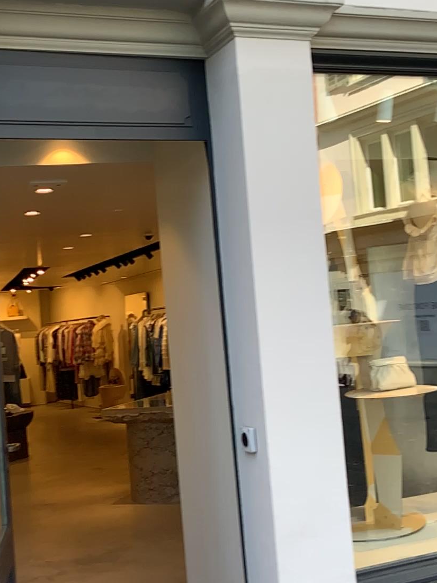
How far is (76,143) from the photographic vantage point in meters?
3.14

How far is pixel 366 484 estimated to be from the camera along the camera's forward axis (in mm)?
3843

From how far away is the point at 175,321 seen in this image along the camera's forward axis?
3.61 meters

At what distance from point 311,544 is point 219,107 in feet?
5.29

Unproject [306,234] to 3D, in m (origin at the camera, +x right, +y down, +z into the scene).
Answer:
(0.32, -0.21, 3.07)

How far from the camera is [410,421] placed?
4040 mm

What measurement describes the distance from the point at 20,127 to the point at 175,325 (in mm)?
1114

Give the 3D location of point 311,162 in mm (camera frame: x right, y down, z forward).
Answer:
(341, -475, 3136)

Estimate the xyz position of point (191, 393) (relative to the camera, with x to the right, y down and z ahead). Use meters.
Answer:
(-0.11, 0.43, 3.57)

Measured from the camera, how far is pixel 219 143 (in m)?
3.18

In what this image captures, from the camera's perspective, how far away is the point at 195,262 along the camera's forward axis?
11.5 ft

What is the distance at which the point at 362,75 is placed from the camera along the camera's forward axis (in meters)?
3.43

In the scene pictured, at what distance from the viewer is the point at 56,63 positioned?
296 centimetres

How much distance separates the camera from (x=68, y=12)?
2905 mm
